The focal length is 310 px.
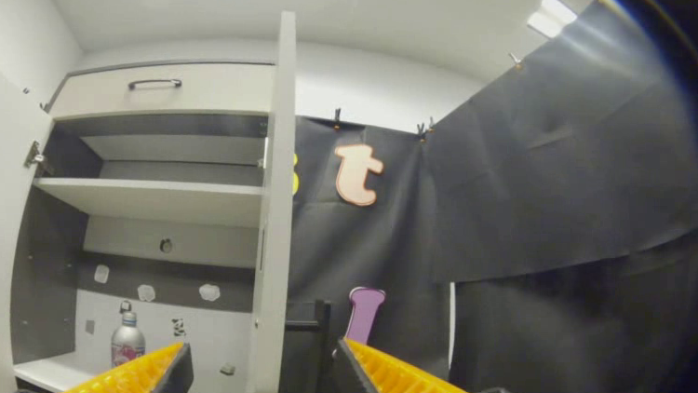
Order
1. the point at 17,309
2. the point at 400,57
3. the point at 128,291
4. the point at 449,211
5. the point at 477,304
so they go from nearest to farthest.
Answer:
the point at 17,309, the point at 128,291, the point at 477,304, the point at 449,211, the point at 400,57

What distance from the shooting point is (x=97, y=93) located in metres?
0.463

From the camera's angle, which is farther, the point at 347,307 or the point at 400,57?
the point at 400,57

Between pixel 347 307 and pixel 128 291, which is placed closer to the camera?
pixel 128 291

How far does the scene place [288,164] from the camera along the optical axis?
0.641 feet

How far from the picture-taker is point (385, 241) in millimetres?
1059

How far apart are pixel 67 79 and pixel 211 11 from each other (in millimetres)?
1687

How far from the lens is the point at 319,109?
129.1 cm

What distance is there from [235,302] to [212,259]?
0.124 m

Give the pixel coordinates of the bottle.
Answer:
(127, 339)

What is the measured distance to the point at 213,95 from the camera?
54.1 cm

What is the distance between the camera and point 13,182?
263 millimetres

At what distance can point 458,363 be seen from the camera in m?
0.814

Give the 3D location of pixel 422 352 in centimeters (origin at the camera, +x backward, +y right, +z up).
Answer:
(-91.9, 31.1, -61.0)

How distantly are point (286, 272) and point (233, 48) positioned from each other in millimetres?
2297

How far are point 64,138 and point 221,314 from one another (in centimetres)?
60.7

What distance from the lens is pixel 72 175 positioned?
470 mm

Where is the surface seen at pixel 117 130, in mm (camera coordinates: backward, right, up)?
(-520, -516, 195)
